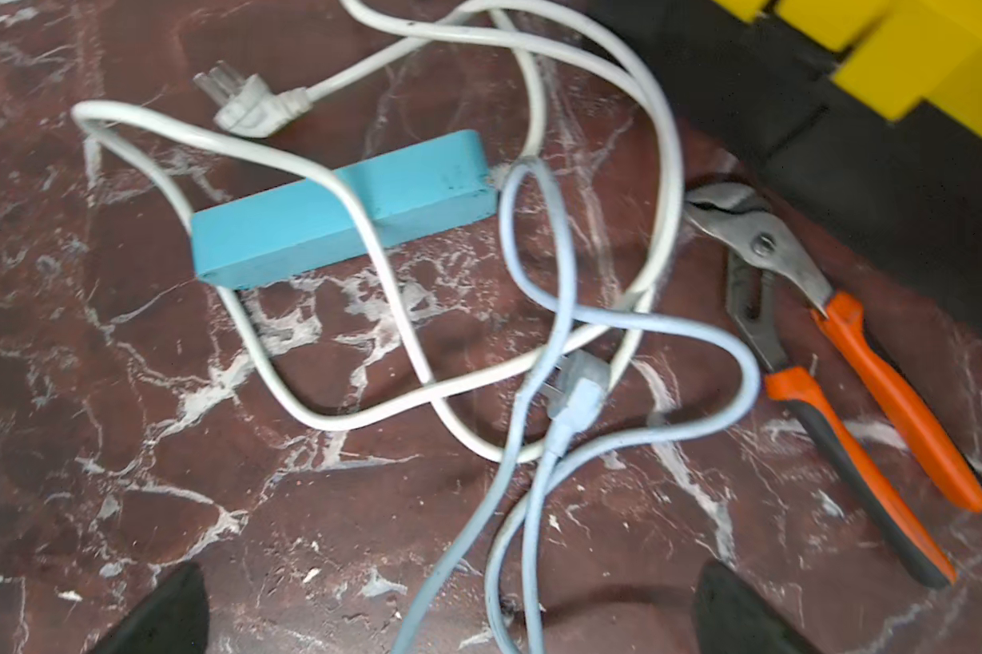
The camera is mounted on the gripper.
How far forward, along the gripper's axis, is the teal block seen at x=280, y=231 from the tips of the jaws (cm)? Tell me briefly.

18.9 cm in the pointing direction.

Is the pointing axis of your fingers within 5 cm of the plug seen at x=254, y=112?

Nope

Measure the sideways offset of the teal block seen at x=280, y=231 from the jaws. Measure in cm. Tell me briefly.

For the teal block seen at x=280, y=231: 8.5 cm to the left.

How far ahead along the tool axis is the plug seen at x=254, y=112 from the TCP (cm)? Tell me briefly.

I'd say 25.6 cm.

